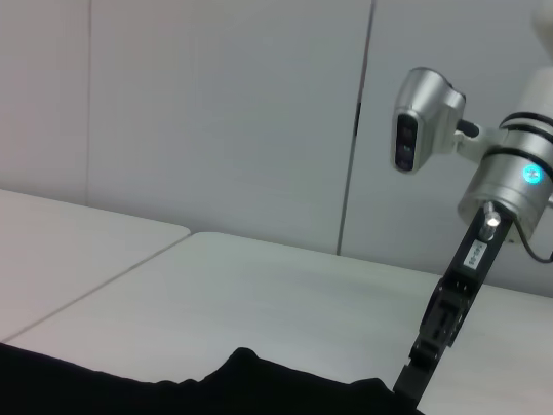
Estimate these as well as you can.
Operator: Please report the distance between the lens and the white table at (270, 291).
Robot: 67.3 centimetres
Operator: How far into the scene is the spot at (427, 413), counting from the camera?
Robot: 47.1 centimetres
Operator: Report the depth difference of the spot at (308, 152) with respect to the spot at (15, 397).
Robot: 39.0 centimetres
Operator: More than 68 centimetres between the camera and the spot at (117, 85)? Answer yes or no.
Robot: Yes
